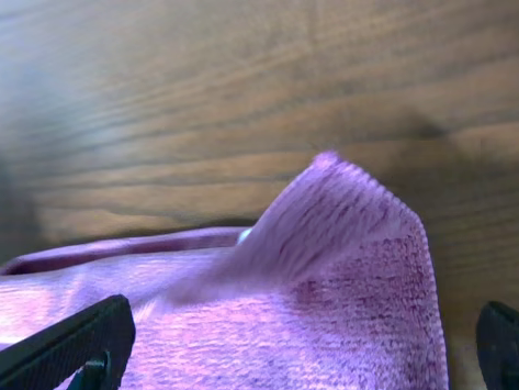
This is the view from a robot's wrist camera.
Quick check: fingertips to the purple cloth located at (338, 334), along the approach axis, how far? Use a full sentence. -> The forward offset of the purple cloth located at (338, 334) from the gripper's fingertips along the tool axis is 29mm.
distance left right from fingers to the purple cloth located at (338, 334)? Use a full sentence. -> Relative to the jaws, the side-to-side position of the purple cloth located at (338, 334) is 14mm right.
